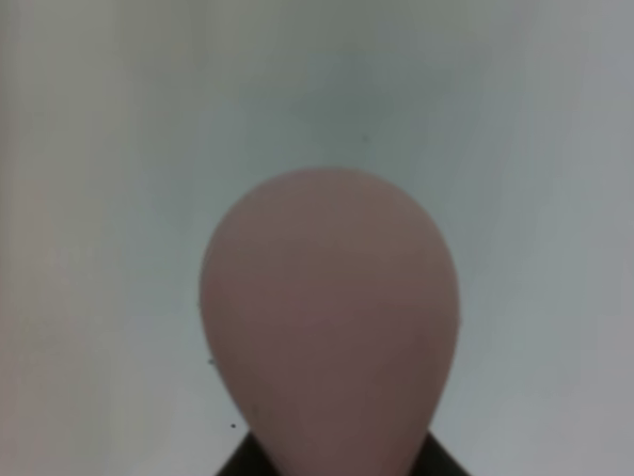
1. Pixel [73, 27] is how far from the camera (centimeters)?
30 centimeters
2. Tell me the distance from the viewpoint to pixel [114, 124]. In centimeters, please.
30 centimeters
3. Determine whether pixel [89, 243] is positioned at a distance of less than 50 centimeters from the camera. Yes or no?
yes
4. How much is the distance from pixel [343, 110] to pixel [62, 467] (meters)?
0.22 meters
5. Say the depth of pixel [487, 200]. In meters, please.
0.31 meters
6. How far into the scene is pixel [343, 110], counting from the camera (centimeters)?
31 centimeters
